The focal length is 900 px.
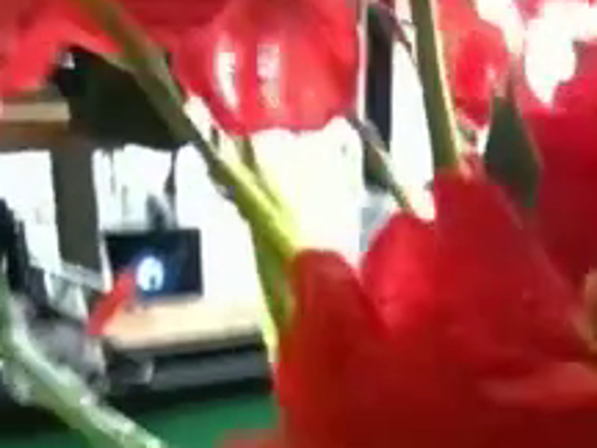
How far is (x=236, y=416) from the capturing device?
0.599 metres

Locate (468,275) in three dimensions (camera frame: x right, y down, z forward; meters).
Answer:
(0.014, 0.004, 0.072)

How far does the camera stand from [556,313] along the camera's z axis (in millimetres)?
70

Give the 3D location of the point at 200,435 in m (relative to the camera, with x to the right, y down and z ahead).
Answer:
(-0.059, 0.132, 0.577)

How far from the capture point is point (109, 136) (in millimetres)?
359

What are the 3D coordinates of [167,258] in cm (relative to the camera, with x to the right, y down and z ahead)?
(-28.4, 8.3, 217.9)

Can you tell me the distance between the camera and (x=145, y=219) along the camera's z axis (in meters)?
2.204

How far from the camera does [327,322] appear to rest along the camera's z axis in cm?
7.4

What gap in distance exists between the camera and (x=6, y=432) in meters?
0.583

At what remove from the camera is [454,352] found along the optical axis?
0.231ft

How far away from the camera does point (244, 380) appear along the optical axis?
2.034 ft

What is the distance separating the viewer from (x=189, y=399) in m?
0.615
